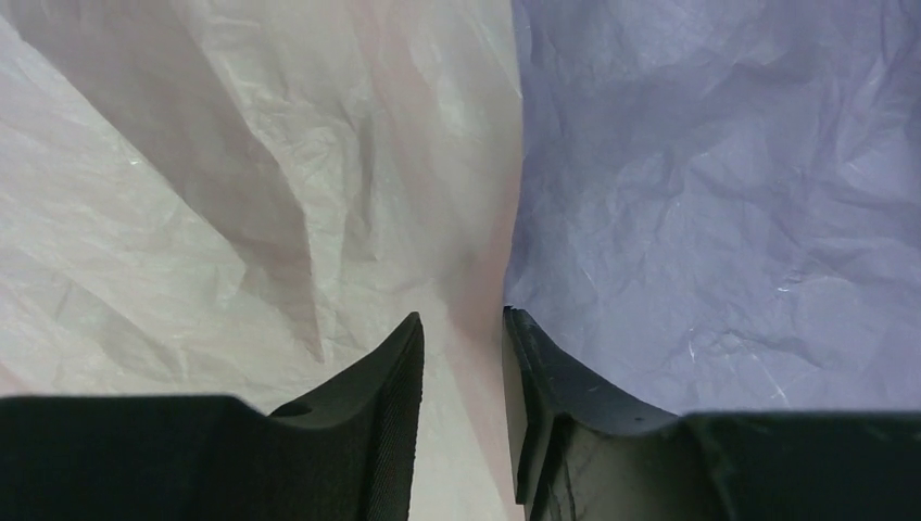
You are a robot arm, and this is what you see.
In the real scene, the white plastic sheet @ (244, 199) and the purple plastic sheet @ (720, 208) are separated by 16 centimetres, point to point.
